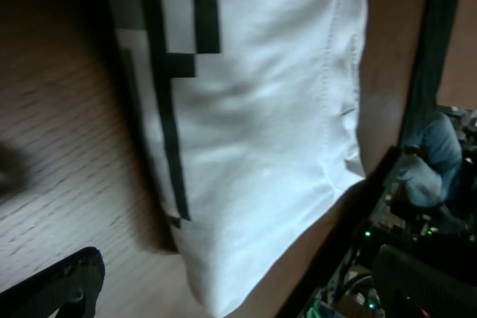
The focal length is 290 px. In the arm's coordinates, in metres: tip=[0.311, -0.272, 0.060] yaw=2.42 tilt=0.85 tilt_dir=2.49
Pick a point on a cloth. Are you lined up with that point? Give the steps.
Cloth: at (241, 66)
Going straight down, the gripper lands at: (126, 190)
Offset right in the image ≈ 0.031 m
Offset up in the image ≈ 0.059 m
Image right, in the arm's axes = (cos(yaw), sin(yaw)) = (cos(2.42), sin(2.42)) = (-0.751, 0.661)
Image up, in the arm's axes = (-sin(yaw), cos(yaw)) = (-0.661, -0.751)
Move = offset right * image right + offset up * image up = 0.031 * (-0.751, 0.661) + 0.059 * (-0.661, -0.751) = (-0.062, -0.024) m
Goal = tip + move = (0.311, -0.272) + (-0.062, -0.024) = (0.249, -0.296) m
Distance to move = sqrt((-0.062)^2 + (-0.024)^2) = 0.066 m
Lined up (within 0.02 m)? 0.066 >= 0.02, so no
